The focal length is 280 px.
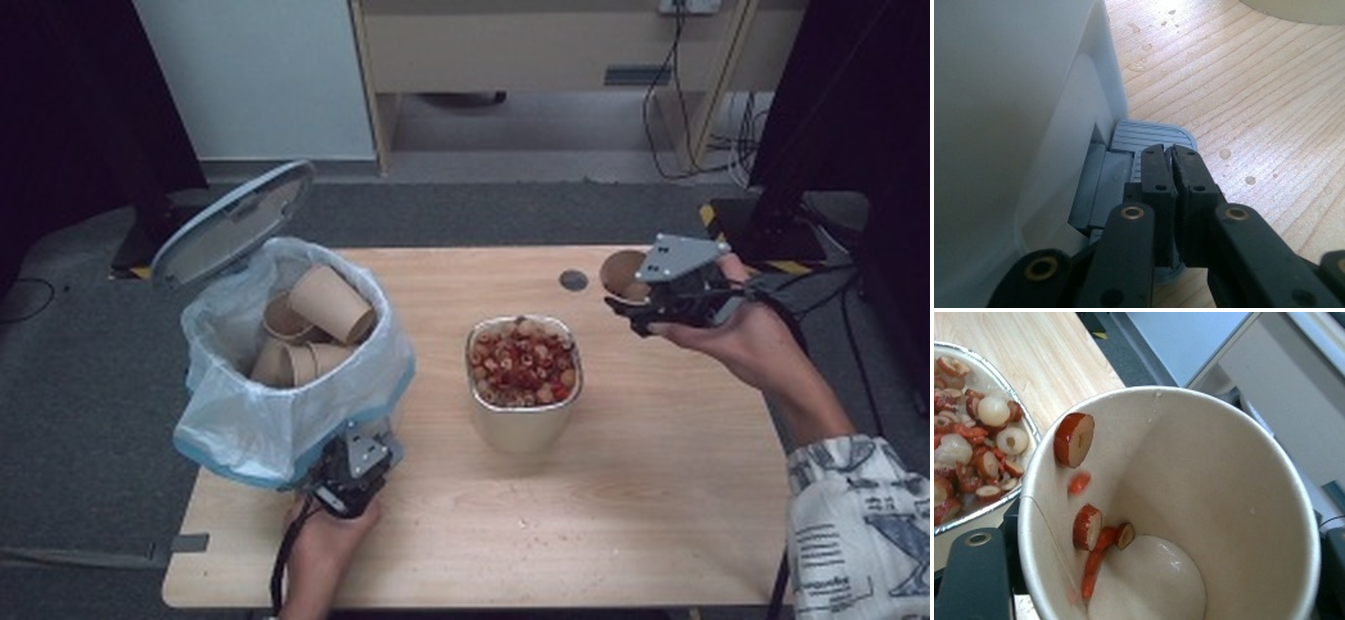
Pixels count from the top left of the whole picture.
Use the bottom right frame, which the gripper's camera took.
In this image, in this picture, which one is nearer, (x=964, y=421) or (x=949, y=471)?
(x=949, y=471)

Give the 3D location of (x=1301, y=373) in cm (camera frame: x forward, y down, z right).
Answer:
(121.0, -38.9, 68.5)

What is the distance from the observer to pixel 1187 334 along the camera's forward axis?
4.947 ft

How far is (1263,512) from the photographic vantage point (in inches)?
3.58

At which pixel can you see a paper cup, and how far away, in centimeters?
(1175,505), 15.0 centimeters

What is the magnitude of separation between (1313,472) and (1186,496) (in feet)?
4.460

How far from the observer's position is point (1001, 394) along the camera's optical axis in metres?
0.209

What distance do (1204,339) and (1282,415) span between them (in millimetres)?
548

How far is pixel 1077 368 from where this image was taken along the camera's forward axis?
1.517ft

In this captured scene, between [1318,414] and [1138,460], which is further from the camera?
[1318,414]

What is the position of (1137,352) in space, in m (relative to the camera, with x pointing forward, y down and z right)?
(1.733, -0.707, -0.014)

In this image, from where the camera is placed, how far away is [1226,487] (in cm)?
11.1

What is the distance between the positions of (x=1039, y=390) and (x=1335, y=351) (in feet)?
3.866

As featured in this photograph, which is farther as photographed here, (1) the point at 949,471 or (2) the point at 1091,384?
(2) the point at 1091,384

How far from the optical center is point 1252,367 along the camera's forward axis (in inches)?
52.92

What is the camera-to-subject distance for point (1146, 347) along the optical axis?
5.582 feet

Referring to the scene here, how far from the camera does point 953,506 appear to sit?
0.155 metres

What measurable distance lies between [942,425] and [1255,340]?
4.664 ft
